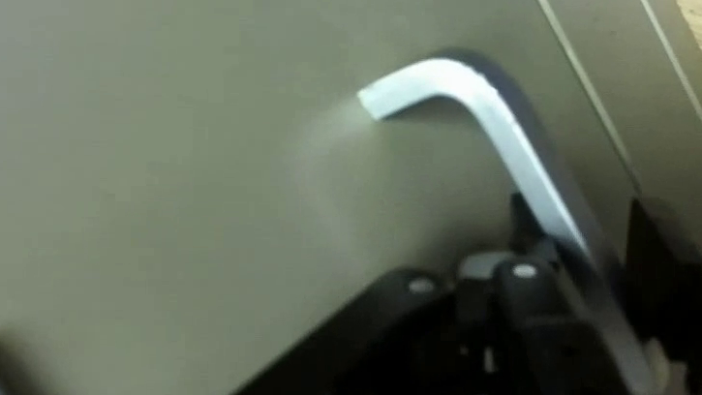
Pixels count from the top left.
Question: What's the z-distance of the point at (481, 81) from the camera? (Unit: cm) A rough figure will do. Leave out the unit.
Answer: 14

Question: Which object has the greater depth, the point at (219, 121) or the point at (38, 307)?
Answer: point at (219, 121)

Question: How far would I have to move to get from the bottom drawer @ (141, 72) to the point at (506, 12) in a straight line? (Unit: cm) A rough figure will do. Leave out the unit.
Answer: 12

Question: Tell me how far into the scene the point at (506, 12) sits, measured from the camera. (Unit: cm) A rough figure will do. Leave out the unit.
Answer: 21

Question: How far does the bottom drawer @ (141, 72) lie from the point of view of this shot? (Unit: cm) A rough figure will do. Leave out the unit.
Answer: 13

Question: What depth does the camera see the point at (22, 75) at? (Unit: cm) A rough figure will do. Leave out the unit.
Answer: 12

Question: I want to know how far the point at (43, 43) is from the point at (38, 307). (Unit: cm) A rough figure will do. Leave out the unit.
Answer: 4

